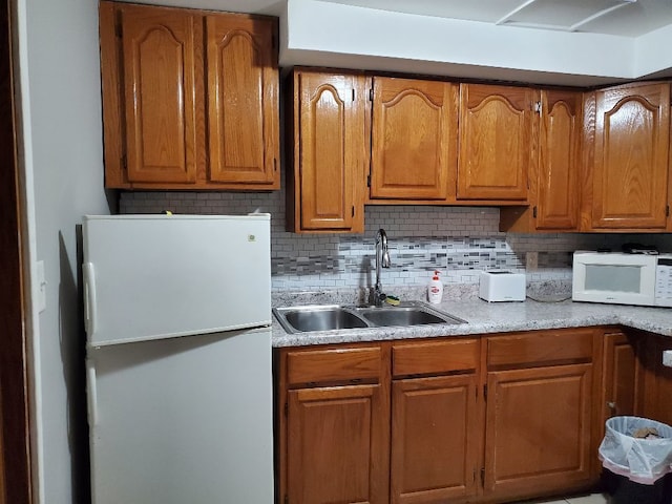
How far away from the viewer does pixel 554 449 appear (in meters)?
2.16

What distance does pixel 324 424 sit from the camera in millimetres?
1886

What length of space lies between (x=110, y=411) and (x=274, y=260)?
110cm

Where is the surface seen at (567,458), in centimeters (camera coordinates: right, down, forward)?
(114, 102, 218)

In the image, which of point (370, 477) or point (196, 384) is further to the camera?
point (370, 477)

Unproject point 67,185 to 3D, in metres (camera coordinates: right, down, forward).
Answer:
(-0.90, -0.22, 1.49)

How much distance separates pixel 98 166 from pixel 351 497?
179cm

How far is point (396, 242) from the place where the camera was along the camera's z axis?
255cm

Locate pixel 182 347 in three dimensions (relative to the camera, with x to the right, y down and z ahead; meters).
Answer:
(-0.56, 0.34, 1.60)

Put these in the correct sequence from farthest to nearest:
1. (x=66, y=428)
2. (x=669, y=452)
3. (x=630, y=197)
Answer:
(x=630, y=197), (x=669, y=452), (x=66, y=428)

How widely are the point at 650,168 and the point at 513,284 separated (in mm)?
939

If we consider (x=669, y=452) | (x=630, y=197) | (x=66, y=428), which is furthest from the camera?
(x=630, y=197)

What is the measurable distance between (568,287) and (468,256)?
72 cm

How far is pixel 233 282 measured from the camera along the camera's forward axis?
1.64 meters

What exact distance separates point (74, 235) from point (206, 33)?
1.05 m

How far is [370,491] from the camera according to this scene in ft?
6.43

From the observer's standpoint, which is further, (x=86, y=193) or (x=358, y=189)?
(x=358, y=189)

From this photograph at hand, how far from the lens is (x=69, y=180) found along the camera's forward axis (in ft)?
4.95

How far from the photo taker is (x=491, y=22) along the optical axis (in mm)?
2135

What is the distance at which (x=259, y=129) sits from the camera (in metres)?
2.05

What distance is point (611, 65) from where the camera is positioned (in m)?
2.28

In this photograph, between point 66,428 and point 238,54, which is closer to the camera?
point 66,428

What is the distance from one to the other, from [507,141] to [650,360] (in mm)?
1299
